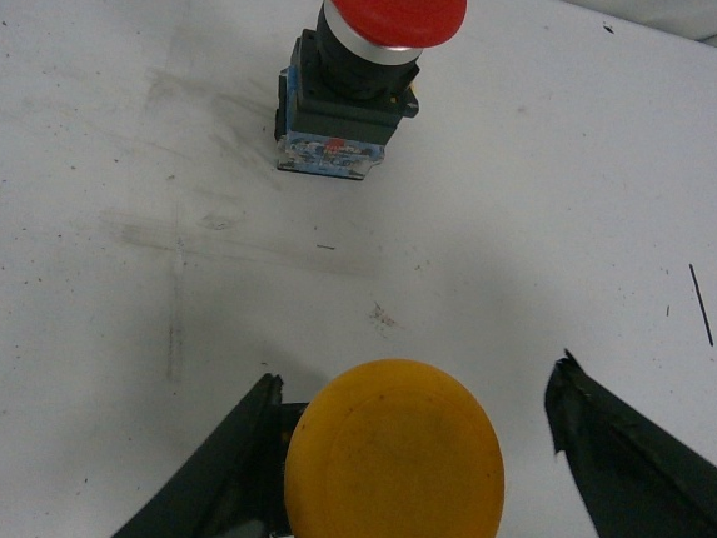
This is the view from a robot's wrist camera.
[request] In the tool frame, what is the left/right and up/down move toward the red-capped button at <379, 35>?
A) left 0.2 cm, then up 5.9 cm B) left 0.2 cm, then down 5.9 cm
[reply] A
[request] Distance from the jaw tips to the red-capped button at <379, 35> along the approach axis?
A) 17.3 cm B) 5.0 cm C) 9.3 cm
[reply] B
[request] Tell me the distance from the viewpoint to the yellow button at <394, 461>.
A) 7.6 cm B) 12.6 cm
[reply] A
